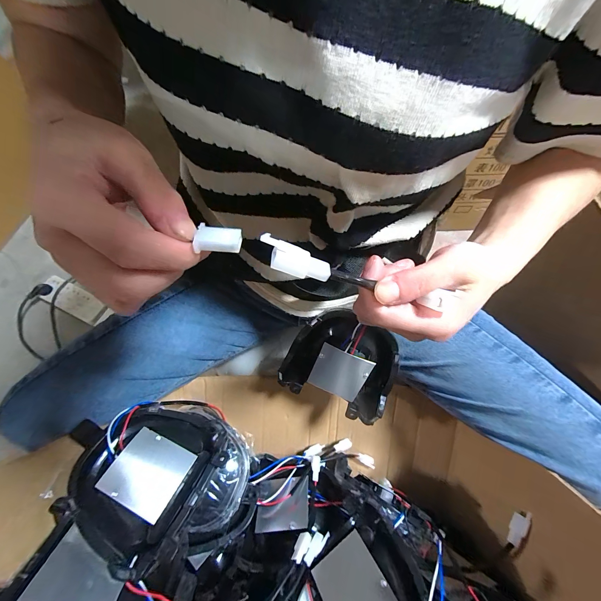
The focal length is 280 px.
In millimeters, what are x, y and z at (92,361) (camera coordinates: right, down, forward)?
(-234, 68, 315)

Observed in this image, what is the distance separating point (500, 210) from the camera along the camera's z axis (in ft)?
0.725

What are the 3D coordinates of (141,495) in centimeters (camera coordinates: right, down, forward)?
(-15.1, 18.5, 26.6)

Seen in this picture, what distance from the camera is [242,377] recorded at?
437mm

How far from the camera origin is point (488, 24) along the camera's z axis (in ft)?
0.385

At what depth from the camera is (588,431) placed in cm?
26.8

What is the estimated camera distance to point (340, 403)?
0.453 meters

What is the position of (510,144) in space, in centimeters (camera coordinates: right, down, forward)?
(16.5, -12.2, 21.9)

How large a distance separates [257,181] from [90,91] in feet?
0.509

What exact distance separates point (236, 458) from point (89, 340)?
0.223 meters

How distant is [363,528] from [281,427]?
17.7cm

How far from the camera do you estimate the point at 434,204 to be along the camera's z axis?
0.869 feet

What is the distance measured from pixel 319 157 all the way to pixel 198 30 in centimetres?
8.2

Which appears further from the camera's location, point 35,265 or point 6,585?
point 35,265

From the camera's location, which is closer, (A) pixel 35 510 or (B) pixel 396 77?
(B) pixel 396 77

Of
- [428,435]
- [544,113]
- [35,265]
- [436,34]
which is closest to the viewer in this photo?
[436,34]

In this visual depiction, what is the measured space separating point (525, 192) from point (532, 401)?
0.700 feet

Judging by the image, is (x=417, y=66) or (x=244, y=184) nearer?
(x=417, y=66)

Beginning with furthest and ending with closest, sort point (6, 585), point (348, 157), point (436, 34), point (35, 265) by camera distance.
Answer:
point (35, 265), point (6, 585), point (348, 157), point (436, 34)

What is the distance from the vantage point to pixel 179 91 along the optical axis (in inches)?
6.23

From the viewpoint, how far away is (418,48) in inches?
4.91

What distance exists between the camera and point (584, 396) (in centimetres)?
28.7

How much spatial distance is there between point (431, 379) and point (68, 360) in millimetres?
426
